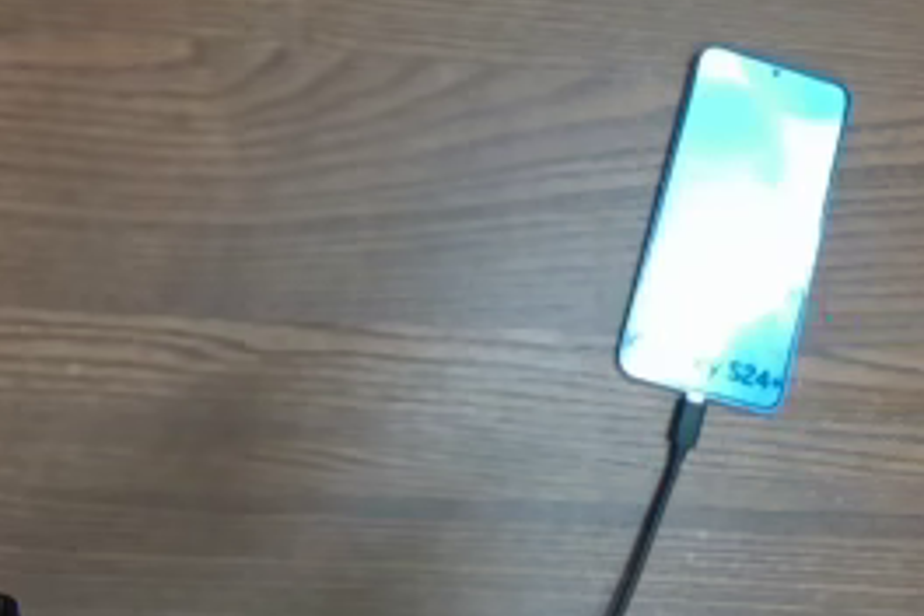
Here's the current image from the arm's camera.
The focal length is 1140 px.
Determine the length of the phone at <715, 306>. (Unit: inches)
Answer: 6.2 inches
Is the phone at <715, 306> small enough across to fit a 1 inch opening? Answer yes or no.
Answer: no
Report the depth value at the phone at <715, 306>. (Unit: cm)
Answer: 50.6 centimeters
